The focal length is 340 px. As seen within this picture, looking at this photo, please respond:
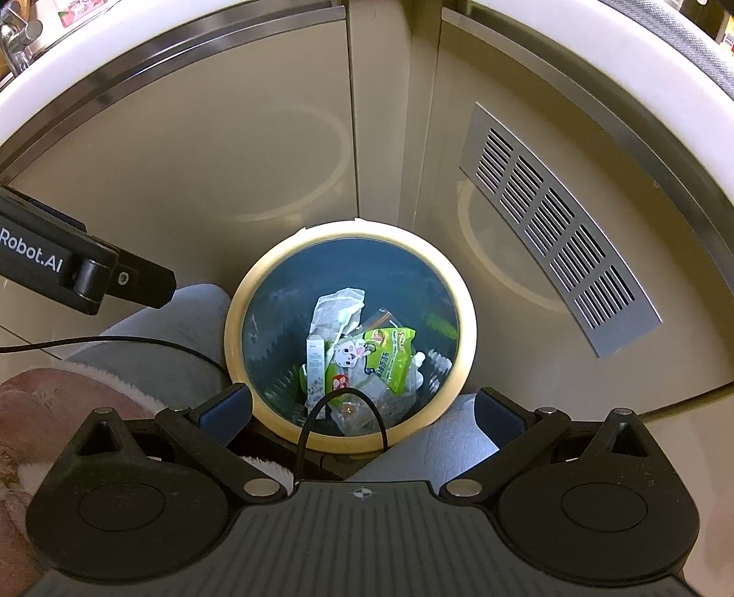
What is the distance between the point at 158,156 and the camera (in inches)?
10.20

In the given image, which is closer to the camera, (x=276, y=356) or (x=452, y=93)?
(x=452, y=93)

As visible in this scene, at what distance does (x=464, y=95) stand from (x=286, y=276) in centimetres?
30.9

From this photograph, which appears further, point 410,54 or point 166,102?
point 410,54

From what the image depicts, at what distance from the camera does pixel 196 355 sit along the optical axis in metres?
0.30

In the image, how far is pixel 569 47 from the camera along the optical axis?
12.1 cm

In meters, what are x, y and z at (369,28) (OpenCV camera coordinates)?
(0.003, -0.261, 0.244)

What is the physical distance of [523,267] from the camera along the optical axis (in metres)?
0.30

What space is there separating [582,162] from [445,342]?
30.3cm

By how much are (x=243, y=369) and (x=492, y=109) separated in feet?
1.14

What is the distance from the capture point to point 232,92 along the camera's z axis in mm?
247

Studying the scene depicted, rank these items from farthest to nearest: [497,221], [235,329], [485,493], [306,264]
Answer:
[306,264] > [235,329] > [497,221] > [485,493]

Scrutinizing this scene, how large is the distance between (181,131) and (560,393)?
0.46 meters

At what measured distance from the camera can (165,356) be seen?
0.27 metres

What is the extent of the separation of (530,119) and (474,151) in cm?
8.6

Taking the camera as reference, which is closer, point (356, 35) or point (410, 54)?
point (356, 35)

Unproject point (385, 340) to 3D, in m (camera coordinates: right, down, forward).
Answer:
(0.031, 0.053, 0.545)

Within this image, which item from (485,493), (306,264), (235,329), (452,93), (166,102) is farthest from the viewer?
(306,264)

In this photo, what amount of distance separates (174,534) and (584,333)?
30.3cm

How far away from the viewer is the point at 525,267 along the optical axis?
0.30 meters

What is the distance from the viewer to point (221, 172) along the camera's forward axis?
317 millimetres

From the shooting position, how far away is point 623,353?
21.1 cm

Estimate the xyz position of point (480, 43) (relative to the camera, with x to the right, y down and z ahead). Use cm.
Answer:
(9.1, -20.7, 19.9)
